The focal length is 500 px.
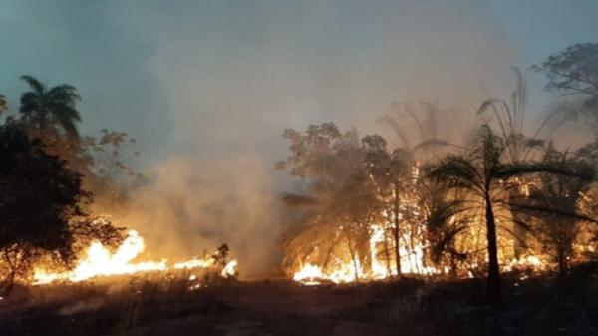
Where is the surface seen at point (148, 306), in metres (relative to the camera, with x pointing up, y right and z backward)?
(-4.45, -4.85, -16.20)

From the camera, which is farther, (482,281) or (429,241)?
(429,241)

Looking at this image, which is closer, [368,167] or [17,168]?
[17,168]

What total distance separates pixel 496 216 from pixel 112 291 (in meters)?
13.2

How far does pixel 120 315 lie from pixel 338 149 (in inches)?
732

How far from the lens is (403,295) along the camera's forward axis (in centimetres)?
1691

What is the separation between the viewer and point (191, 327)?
13883mm

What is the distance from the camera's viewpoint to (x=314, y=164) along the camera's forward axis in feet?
99.5

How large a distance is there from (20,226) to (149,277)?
7115 mm

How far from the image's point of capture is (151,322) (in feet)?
47.3

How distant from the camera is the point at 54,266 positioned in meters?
17.0

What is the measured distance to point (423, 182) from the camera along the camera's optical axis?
74.4 ft

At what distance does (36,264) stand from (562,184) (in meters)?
17.4

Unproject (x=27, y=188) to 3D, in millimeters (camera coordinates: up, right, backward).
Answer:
(-646, -8378, -15547)

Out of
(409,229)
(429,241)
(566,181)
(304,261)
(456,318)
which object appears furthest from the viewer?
(304,261)

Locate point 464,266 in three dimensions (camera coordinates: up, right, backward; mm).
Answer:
(-3417, 5747, -17453)

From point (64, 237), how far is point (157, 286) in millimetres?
4007

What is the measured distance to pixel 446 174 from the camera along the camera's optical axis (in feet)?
45.9

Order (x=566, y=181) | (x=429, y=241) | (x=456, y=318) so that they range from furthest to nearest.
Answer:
(x=429, y=241) → (x=566, y=181) → (x=456, y=318)

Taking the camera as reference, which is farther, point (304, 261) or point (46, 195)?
point (304, 261)

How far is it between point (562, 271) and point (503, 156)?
11.4 m

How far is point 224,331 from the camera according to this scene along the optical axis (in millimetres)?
13719

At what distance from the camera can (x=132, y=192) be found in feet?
139
